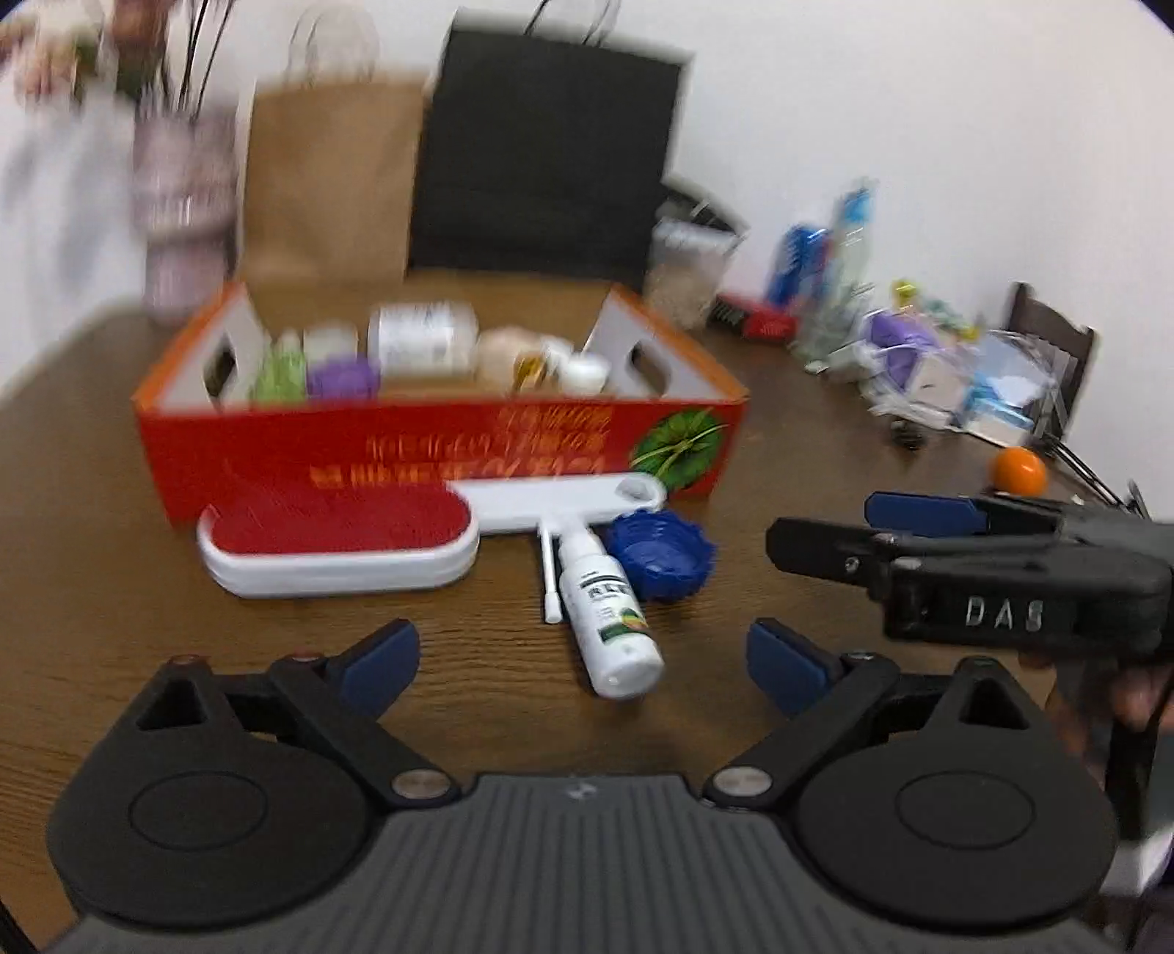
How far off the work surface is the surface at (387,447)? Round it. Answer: Its height is 2 inches.
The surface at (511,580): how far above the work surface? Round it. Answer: It's 0 inches up.
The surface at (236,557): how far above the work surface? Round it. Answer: It's 1 inch up.
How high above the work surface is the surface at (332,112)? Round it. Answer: It's 9 inches up.
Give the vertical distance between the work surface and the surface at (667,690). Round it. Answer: It's 0 inches up.
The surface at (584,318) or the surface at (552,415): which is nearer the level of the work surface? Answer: It's the surface at (584,318).
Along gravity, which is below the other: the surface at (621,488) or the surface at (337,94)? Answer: The surface at (621,488) is lower.
